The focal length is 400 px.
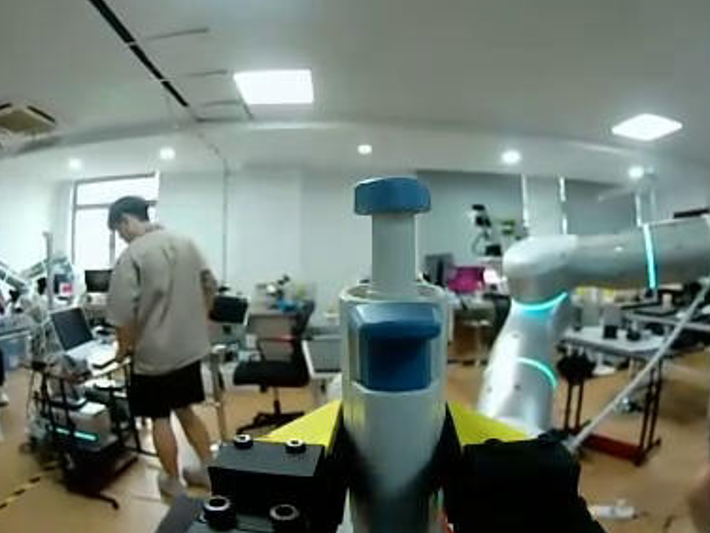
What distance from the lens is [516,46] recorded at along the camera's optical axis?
2250 millimetres

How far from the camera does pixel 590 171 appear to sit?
16.779ft

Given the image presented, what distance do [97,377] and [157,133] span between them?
283.1 cm

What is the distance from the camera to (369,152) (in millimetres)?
4695

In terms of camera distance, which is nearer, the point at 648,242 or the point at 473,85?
the point at 648,242

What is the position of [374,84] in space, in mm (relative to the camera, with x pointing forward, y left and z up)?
(3021, -141, 1477)

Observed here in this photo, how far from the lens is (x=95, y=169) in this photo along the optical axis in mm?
4575

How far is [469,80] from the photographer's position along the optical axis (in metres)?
2.876

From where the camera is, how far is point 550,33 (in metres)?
2.015

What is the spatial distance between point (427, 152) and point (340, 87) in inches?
73.59

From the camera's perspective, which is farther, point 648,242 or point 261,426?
point 261,426

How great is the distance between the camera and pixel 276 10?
6.354 feet

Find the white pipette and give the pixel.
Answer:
(395, 516)

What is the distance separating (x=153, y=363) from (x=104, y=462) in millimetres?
1111

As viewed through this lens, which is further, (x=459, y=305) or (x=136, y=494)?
(x=459, y=305)

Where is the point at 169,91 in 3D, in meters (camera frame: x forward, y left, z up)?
(2.849, 1.573, 1.420)

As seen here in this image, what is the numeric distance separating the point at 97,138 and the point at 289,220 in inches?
105.31

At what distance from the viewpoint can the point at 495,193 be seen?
5.551 meters
